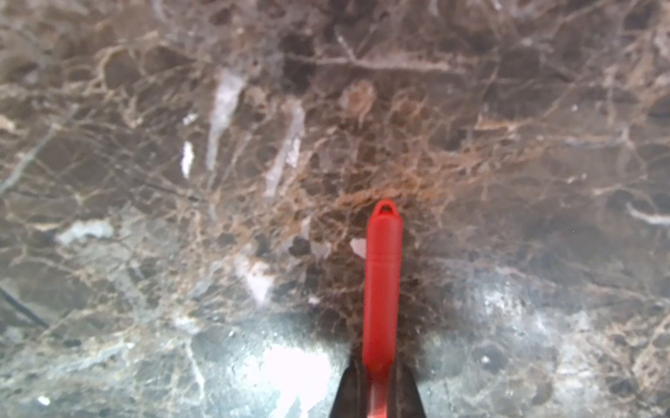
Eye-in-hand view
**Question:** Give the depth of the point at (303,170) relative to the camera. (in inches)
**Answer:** 3.3 in

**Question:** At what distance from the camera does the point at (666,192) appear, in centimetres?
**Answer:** 7.2 cm

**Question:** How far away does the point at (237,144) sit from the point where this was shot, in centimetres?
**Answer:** 8.4 cm

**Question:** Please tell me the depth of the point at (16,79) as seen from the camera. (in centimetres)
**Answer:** 8.7 cm

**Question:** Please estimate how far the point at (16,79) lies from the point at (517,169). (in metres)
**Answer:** 0.122 m

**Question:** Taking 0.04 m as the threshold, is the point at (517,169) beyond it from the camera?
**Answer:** yes

